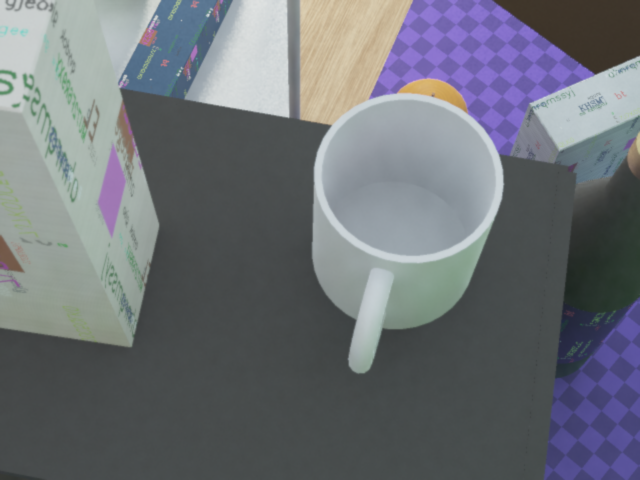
Q: the depth at the mug at (403, 206)?
A: The depth of the mug at (403, 206) is 544 millimeters.
Q: whether the spot at (344, 442) is farther from the viewer than the spot at (126, 79)
(yes/no)
A: no
Q: Which is more close to camera, the spot at (64, 99) or the spot at (623, 326)?
A: Of the spot at (64, 99) and the spot at (623, 326), the shallower in depth is the spot at (64, 99).
Q: Range to the spot at (117, 0)?
A: The distance from the camera to the spot at (117, 0) comes out to 944 millimeters.
Q: Please report how much more distance separates the camera from the spot at (473, 108) than from the spot at (154, 292).
A: In this image, the spot at (473, 108) is behind the spot at (154, 292) by roughly 389 millimeters.
Q: Distance of the spot at (154, 292) relative to the mug at (403, 206)?
A: The distance separating the mug at (403, 206) and the spot at (154, 292) is roughly 130 millimeters.
